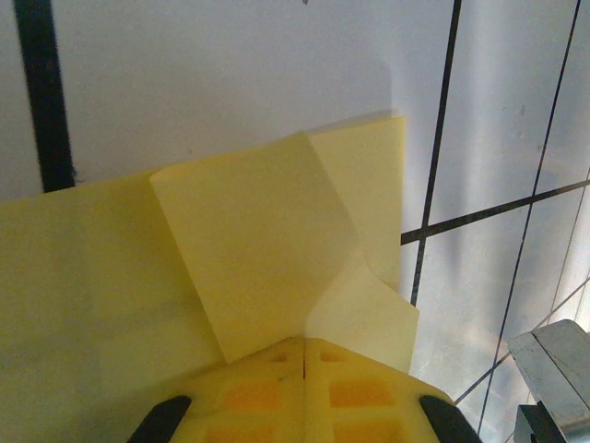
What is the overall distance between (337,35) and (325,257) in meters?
0.049

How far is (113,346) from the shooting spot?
0.062m

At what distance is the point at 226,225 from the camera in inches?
2.71

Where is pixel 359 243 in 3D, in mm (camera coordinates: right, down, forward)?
(18, 5, 96)

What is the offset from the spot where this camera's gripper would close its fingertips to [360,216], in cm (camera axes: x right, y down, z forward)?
(1.6, -3.6, 0.1)

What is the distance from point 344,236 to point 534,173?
0.135 m

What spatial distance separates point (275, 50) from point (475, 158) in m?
0.094

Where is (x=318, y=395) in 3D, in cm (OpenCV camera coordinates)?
(0.4, 3.1, 6.5)

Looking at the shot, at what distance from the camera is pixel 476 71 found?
116 mm

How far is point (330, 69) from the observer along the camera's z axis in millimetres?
78

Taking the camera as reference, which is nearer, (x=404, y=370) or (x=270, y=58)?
(x=270, y=58)

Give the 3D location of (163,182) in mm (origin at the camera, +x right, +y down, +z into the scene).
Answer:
(-22, -7, 61)

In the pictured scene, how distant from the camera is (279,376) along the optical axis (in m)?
0.072

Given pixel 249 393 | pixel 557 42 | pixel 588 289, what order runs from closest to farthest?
pixel 249 393, pixel 557 42, pixel 588 289

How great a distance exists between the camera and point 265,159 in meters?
0.072

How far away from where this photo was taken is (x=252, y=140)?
7.0 cm

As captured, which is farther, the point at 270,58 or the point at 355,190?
the point at 355,190

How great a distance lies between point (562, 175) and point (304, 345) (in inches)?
7.86

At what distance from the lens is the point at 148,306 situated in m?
0.065

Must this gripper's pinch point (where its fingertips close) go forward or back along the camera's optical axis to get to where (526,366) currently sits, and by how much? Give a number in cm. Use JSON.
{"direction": "forward", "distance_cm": 2.4}

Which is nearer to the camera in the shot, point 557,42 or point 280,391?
point 280,391

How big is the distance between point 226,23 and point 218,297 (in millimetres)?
50

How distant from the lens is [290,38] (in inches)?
2.74

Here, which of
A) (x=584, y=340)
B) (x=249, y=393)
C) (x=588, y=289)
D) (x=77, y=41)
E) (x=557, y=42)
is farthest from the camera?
(x=588, y=289)

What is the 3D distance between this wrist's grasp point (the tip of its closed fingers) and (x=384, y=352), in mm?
37

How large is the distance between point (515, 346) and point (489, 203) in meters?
0.056

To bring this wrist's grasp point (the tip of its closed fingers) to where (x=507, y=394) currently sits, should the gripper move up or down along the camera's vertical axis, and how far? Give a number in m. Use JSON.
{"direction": "down", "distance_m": 0.083}
